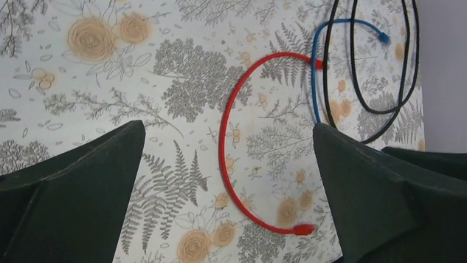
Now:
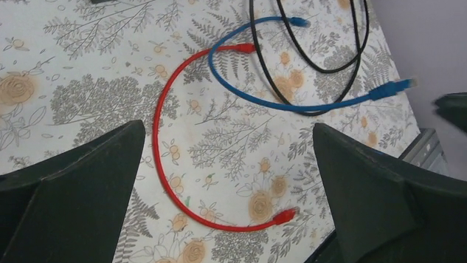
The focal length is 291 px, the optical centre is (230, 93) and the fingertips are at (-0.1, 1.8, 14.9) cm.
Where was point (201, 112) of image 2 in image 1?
[266, 108]
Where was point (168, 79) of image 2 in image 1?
[249, 68]
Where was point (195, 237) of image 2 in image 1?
[229, 220]
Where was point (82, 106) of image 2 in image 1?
[179, 65]
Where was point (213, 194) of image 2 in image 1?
[254, 186]
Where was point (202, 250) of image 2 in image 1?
[232, 234]
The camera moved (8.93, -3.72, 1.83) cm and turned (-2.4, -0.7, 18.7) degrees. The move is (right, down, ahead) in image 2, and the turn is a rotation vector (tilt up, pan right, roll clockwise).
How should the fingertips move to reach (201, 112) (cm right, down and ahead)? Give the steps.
Match in image 1: (266, 108)
Lens distortion: small
With the camera's turn undone = (266, 108) rotated by (2.4, 0.7, -18.7) degrees = (270, 83)
Shift in x = 270 - 201 = 69 px
Pixels from centre = 270 - 230 = 40 px
Depth = (focal length × move right - pixels from centre × move ahead) / shift = (291 × 8.93 - 40 × 1.83) / 69 = (2598.63 - 73.2) / 69 = 2525.43 / 69 = 36.6 cm
Right of the camera = (x - centre x) × depth / focal length = (201 - 230) × 36.6 / 291 = -3.6 cm
Down from the camera = (y - centre y) × depth / focal length = (112 - 93) × 36.6 / 291 = 2.4 cm
Offset = (right, down, depth) - fingertips = (-3.6, 2.4, 36.6) - (-0.1, 1.8, 14.9) = (-3.5, 0.6, 21.7) cm
Between the fingers? no
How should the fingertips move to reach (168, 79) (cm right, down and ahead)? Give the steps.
Match in image 1: (249, 68)
Lens distortion: small
With the camera's turn undone = (249, 68) rotated by (2.4, 0.7, -18.7) degrees = (242, 50)
Shift in x = 242 - 168 = 74 px
Pixels from centre = 242 - 230 = 12 px
Depth = (focal length × move right - pixels from centre × move ahead) / shift = (291 × 8.93 - 12 × 1.83) / 74 = (2598.63 - 21.96) / 74 = 2576.67 / 74 = 34.8 cm
Right of the camera = (x - centre x) × depth / focal length = (168 - 230) × 34.8 / 291 = -7.4 cm
Down from the camera = (y - centre y) × depth / focal length = (79 - 93) × 34.8 / 291 = -1.7 cm
Offset = (right, down, depth) - fingertips = (-7.4, -1.7, 34.8) - (-0.1, 1.8, 14.9) = (-7.3, -3.5, 19.9) cm
Between the fingers? no
